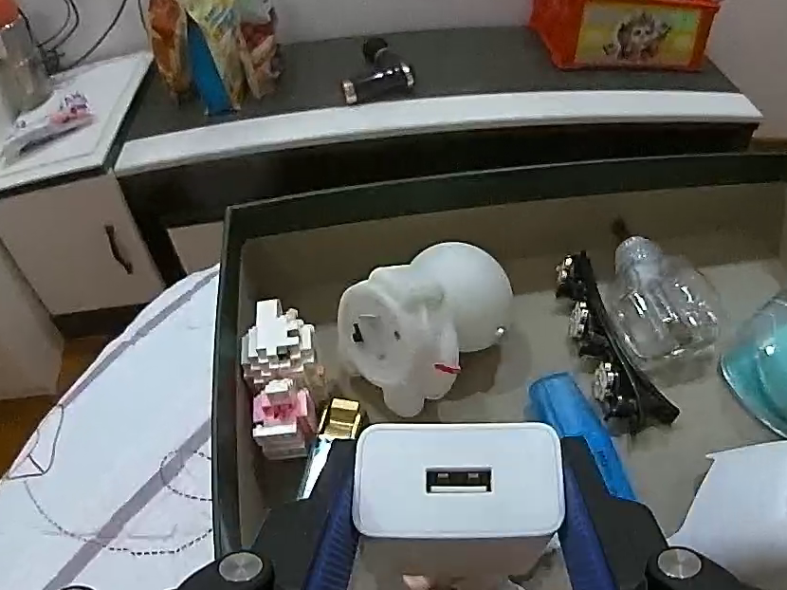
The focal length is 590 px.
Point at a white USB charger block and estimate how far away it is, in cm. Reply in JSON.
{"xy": [456, 481], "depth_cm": 10.1}
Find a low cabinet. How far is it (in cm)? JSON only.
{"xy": [449, 117], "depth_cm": 90.3}
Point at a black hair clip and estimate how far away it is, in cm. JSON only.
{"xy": [599, 344], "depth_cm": 23.5}
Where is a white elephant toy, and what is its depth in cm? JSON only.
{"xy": [405, 335], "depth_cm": 19.4}
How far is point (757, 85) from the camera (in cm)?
136.3
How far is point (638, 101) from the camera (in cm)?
96.9
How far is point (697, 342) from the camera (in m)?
0.23
